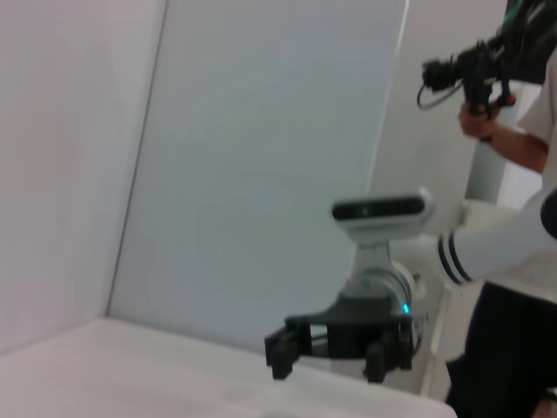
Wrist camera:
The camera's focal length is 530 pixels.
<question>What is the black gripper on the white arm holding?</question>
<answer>nothing</answer>
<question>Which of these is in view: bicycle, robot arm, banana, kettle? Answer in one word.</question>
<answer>robot arm</answer>
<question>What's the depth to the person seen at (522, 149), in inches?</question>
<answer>That's 43.9 inches.</answer>
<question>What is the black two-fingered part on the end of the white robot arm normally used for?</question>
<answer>gripping objects</answer>
